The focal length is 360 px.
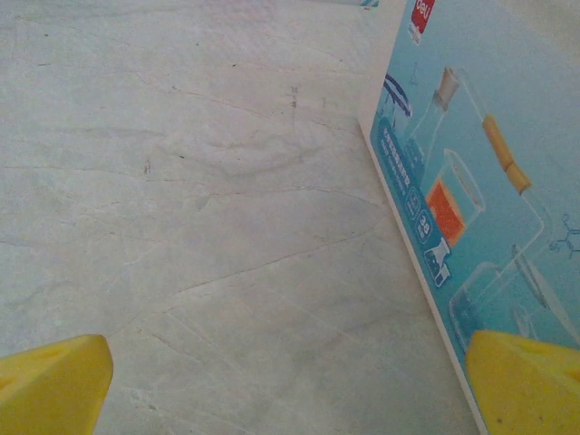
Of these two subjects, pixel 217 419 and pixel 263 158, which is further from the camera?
pixel 263 158

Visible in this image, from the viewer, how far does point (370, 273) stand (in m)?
0.173

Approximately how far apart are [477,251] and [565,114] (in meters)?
0.053

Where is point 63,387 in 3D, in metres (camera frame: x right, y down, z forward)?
(-0.047, 0.036, 0.075)

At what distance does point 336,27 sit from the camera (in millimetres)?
343

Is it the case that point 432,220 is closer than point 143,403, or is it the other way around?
point 143,403

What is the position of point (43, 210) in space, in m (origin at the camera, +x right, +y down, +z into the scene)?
(-0.121, -0.004, 0.176)

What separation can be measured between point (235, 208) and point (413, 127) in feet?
0.317

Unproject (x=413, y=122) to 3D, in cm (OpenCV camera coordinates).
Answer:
(5.8, -4.3, 15.9)

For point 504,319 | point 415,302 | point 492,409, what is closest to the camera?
point 492,409

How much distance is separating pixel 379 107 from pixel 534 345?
0.146 m

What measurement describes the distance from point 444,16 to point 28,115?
236mm

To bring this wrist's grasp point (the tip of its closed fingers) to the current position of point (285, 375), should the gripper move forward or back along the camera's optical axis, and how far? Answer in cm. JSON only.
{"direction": "forward", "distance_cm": 4.8}

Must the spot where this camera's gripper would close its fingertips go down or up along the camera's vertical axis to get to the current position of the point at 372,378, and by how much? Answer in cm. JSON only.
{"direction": "down", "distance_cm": 2.9}

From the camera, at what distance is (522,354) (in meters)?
0.074

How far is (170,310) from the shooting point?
152 millimetres

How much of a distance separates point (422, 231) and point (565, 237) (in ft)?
0.231

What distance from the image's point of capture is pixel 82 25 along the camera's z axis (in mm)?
295

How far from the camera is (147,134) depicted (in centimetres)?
21.9

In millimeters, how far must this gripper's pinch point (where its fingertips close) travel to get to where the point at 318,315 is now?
66

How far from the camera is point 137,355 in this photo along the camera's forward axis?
13.9cm

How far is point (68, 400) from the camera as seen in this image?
3.01 inches

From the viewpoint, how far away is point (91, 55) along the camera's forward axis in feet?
0.878

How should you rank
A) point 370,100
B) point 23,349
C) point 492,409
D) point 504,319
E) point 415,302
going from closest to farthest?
point 492,409
point 504,319
point 23,349
point 415,302
point 370,100

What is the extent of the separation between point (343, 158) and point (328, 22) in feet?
0.652

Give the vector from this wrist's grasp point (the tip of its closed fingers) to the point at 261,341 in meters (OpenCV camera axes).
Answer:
(-0.011, 0.016, 0.055)

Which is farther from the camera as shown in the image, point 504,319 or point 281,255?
point 281,255
